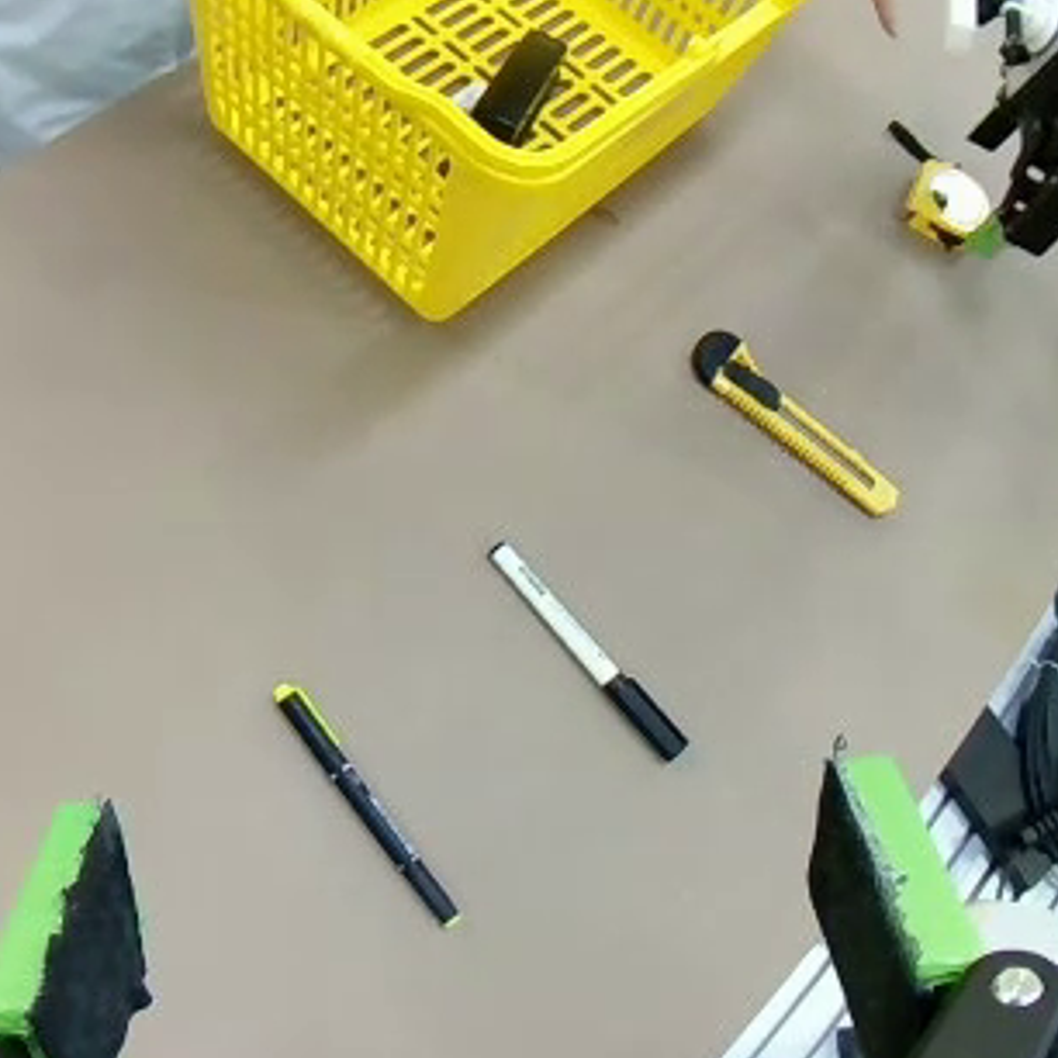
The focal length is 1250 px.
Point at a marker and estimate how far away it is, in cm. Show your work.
Position in the image: (617, 686)
Opposite edges: (496, 544), (677, 753)
Size in the image = √((677 − 496)² + (753 − 544)²) = 276 px
Actual size ≈ 13.7 cm
Distance = focal length × actual size / size in the image = 1250 × 13.7 / 276 = 62.0 cm
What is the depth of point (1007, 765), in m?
0.76
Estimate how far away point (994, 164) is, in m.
0.83
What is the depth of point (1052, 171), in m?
0.65
